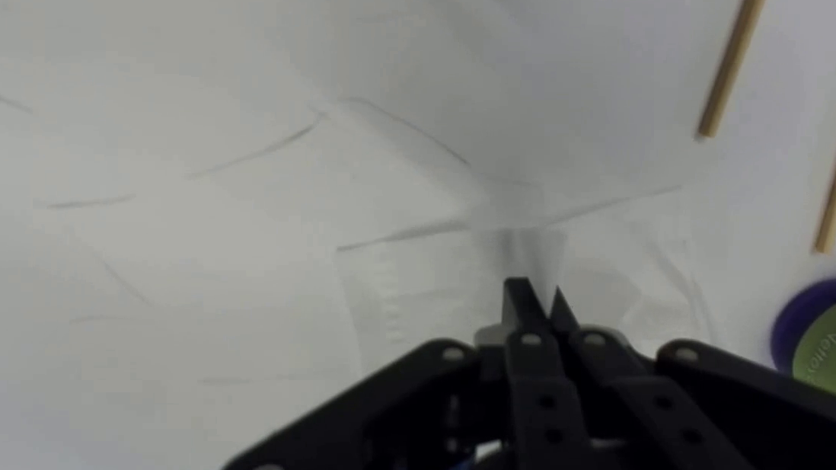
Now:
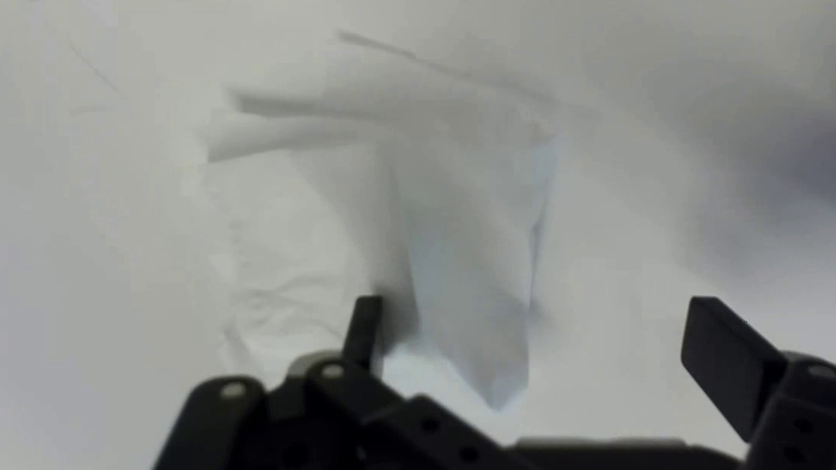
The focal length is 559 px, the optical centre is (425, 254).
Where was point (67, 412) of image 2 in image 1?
out of view
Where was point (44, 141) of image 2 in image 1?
[35, 342]
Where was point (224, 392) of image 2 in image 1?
on the gripper
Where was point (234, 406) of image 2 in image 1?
on the gripper
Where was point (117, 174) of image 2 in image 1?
[131, 376]
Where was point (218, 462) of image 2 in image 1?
on the gripper
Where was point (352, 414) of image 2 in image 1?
on the gripper
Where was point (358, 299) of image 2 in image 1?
on the gripper
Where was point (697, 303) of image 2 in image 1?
on the gripper
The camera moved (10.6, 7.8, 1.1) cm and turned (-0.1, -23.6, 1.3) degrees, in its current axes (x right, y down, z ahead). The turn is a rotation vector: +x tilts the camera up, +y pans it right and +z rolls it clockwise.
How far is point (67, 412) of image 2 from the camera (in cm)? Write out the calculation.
In image 1: out of view, so can't triangulate
Estimated depth ≈ 29.2 cm
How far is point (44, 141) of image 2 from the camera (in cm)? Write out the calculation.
In image 1: (35, 342)
Lens distortion: small
Corrected for the turn = (35, 342) rotated by (0.1, 23.6, -1.3) degrees = (315, 332)
Parallax in x = 315 − 44 = 271 px
Pixels from centre = 315 − 425 = -110 px
Depth = (focal length × move right − pixels from centre × move ahead) / parallax = (559 × 10.6 − (-110) × 1.1) / 271 = (5925.4 − (-121)) / 271 = 6046.4 / 271 = 22.3 cm
